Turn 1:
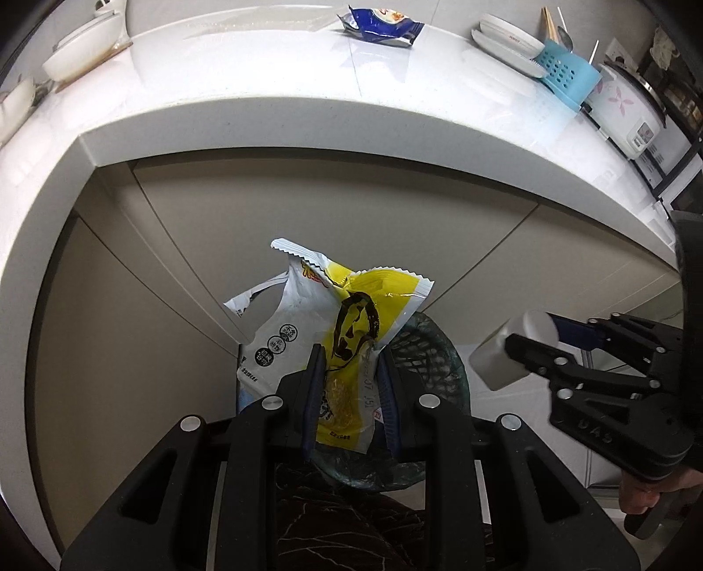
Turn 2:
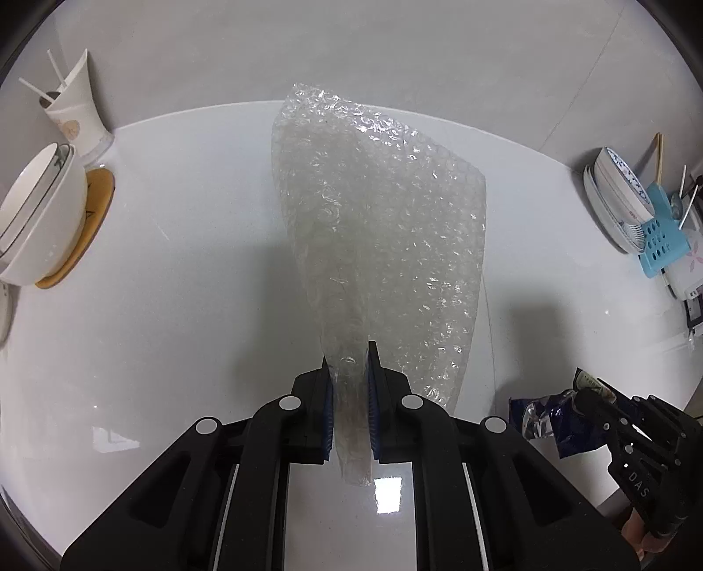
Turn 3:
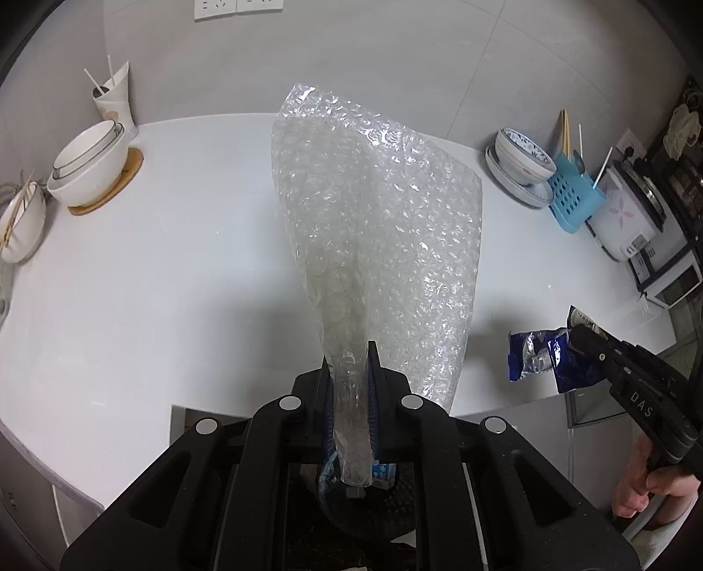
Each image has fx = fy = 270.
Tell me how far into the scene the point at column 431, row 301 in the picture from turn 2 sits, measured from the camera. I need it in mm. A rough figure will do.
around 143 millimeters
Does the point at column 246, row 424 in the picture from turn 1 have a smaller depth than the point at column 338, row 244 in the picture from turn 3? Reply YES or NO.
YES
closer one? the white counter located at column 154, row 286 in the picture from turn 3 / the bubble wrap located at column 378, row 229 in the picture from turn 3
the bubble wrap
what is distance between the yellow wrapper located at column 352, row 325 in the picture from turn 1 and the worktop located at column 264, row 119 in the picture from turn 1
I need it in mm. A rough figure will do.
around 124 millimeters
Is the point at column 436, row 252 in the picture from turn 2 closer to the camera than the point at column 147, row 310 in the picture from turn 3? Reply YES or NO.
YES
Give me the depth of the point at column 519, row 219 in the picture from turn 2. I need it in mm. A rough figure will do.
around 256 millimeters
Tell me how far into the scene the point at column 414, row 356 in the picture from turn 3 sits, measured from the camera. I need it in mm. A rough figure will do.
around 131 millimeters
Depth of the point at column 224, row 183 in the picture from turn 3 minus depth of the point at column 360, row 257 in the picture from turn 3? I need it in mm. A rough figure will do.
around 200 millimeters
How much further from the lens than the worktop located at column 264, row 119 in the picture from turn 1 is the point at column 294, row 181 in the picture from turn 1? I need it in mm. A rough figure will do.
around 70 millimeters
